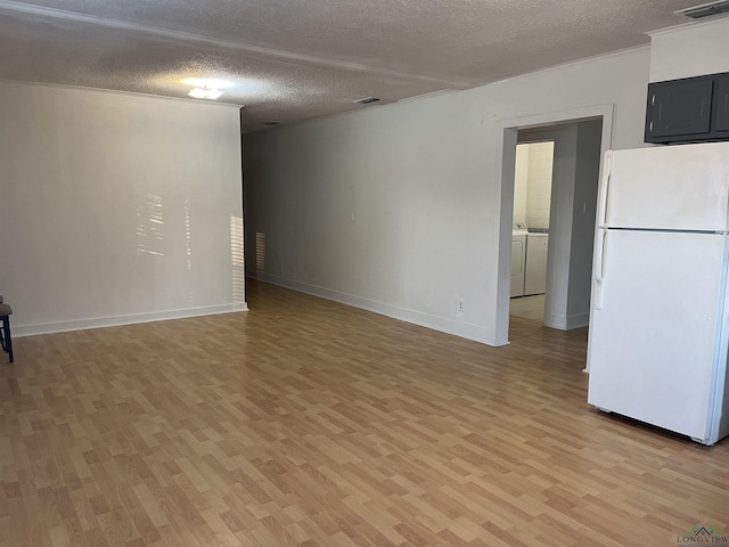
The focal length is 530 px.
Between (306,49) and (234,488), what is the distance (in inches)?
118

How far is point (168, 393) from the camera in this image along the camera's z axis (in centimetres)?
380

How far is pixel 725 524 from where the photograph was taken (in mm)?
2309

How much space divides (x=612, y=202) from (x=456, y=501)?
2058 mm

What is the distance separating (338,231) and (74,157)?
3245mm

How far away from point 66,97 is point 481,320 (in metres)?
4.70

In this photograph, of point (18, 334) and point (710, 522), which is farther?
point (18, 334)

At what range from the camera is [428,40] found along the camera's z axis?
12.0 feet

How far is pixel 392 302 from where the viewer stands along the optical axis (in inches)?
252

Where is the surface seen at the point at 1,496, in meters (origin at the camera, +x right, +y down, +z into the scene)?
(-1.68, 1.03, 2.46)

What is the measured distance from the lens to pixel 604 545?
2152 millimetres

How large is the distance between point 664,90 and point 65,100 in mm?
5314

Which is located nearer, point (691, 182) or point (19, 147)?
point (691, 182)

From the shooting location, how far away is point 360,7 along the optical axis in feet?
9.91

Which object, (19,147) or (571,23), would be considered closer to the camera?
(571,23)

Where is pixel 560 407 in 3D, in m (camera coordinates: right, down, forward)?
(1.34, 0.92, 3.64)

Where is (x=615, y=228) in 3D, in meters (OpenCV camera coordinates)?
(1.57, -0.28, 3.31)

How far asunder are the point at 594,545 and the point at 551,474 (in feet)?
1.88

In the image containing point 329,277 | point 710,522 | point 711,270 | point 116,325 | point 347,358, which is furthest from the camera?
point 329,277

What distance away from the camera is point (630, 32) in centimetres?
346

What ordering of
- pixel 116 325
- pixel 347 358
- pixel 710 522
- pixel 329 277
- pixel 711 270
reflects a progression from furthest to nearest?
pixel 329 277 → pixel 116 325 → pixel 347 358 → pixel 711 270 → pixel 710 522

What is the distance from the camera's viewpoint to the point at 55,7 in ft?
10.0

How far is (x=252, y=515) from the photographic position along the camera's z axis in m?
2.33
